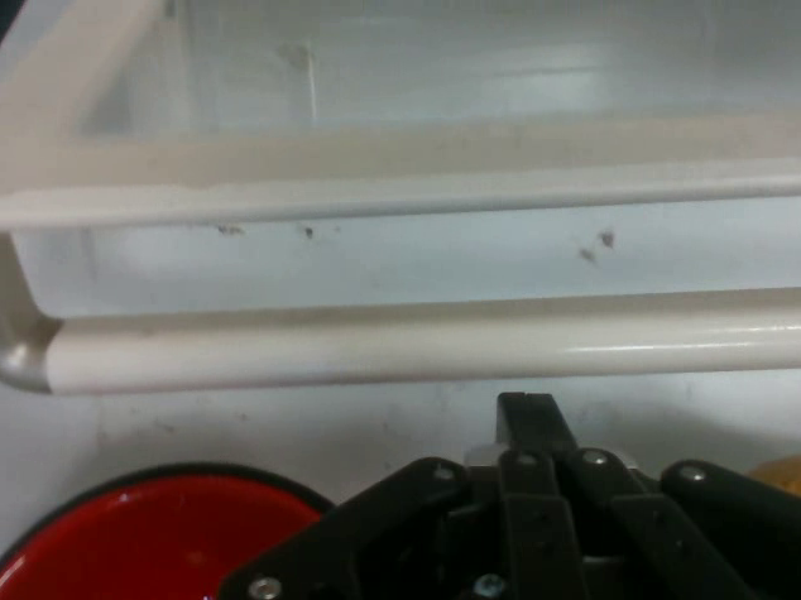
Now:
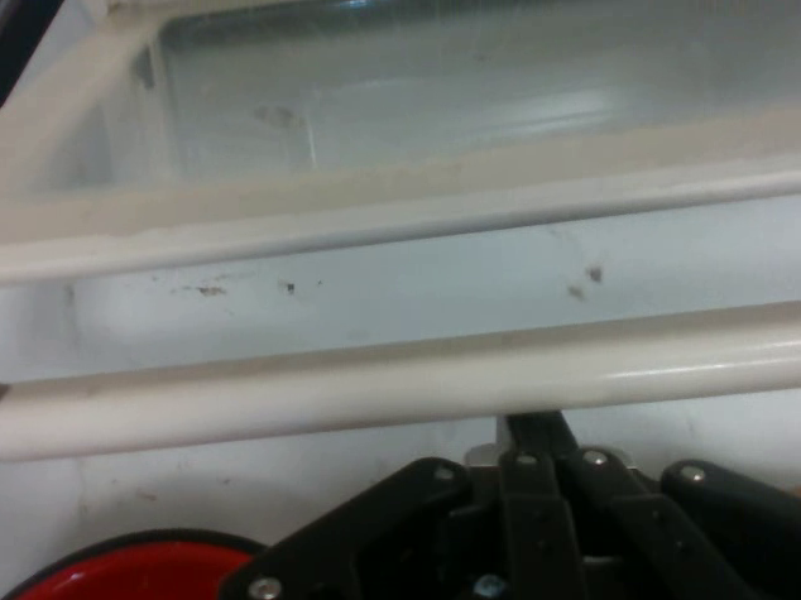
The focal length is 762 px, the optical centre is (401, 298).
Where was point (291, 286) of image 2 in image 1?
[309, 230]
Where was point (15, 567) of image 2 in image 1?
[35, 488]
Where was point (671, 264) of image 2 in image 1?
[680, 234]
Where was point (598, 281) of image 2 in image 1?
[609, 246]
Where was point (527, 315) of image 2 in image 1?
[539, 275]
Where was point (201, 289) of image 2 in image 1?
[219, 228]
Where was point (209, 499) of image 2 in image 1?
[226, 433]
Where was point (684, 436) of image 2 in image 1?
[681, 399]
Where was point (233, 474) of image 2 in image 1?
[249, 410]
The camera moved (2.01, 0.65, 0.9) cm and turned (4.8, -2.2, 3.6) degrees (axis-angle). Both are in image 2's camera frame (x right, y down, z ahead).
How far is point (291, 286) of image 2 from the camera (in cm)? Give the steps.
Same point in image 1: (309, 230)
Lens distortion: small
Without the rotation = (309, 230) rotated by (-4.8, 2.2, -3.6) degrees = (337, 299)
Shift in x = 337 - 291 = 46 px
Pixels from centre = 337 - 401 = -64 px
Depth = (focal length × move right - pixels from centre × move ahead) / shift = (762 × 2.01 - (-64) × 0.9) / 46 = (1531.62 - (-57.6)) / 46 = 1589.22 / 46 = 34.5 cm
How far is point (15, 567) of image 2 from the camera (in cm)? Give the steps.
Same point in image 1: (35, 488)
Lens distortion: small
Without the rotation = (35, 488) rotated by (-4.8, 2.2, -3.6) degrees = (76, 576)
Shift in x = 76 - 15 = 61 px
Pixels from centre = 76 - 401 = -325 px
Depth = (focal length × move right - pixels from centre × move ahead) / shift = (762 × 2.01 - (-325) × 0.9) / 61 = (1531.62 - (-292.5)) / 61 = 1824.12 / 61 = 29.9 cm
